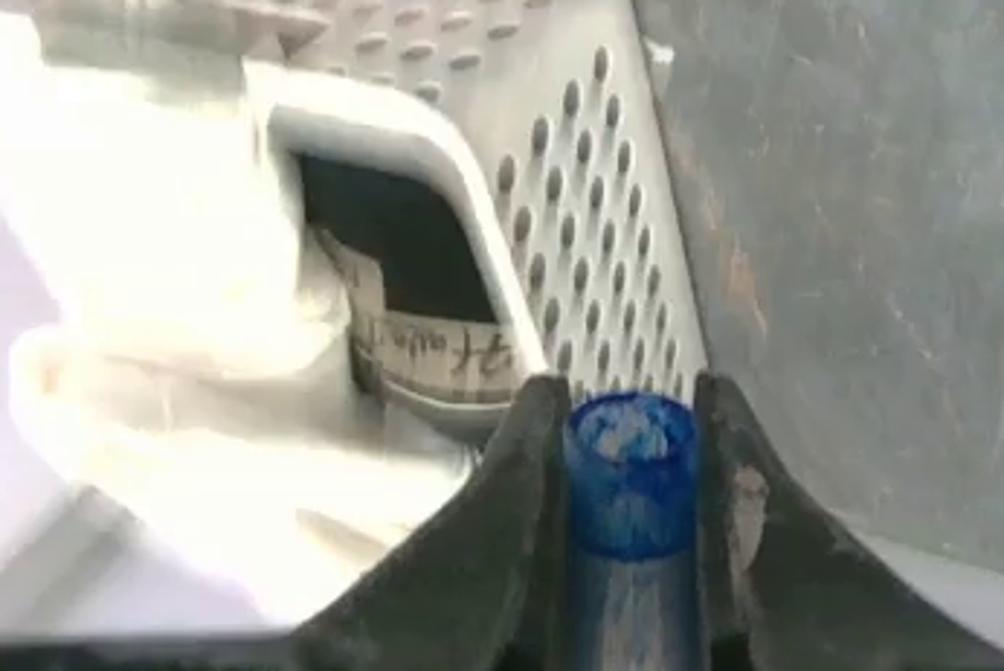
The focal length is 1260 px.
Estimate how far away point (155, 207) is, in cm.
34.0
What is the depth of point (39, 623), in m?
0.528
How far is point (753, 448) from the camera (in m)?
0.116
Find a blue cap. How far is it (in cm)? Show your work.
Pixel: (634, 428)
Edges: (570, 476), (694, 476)
Span in the image = 694 - 570 = 124 px
Real span ≈ 1.1 cm
Depth = focal length × real span / span in the image = 1260 × 1.1 / 124 = 11.2 cm
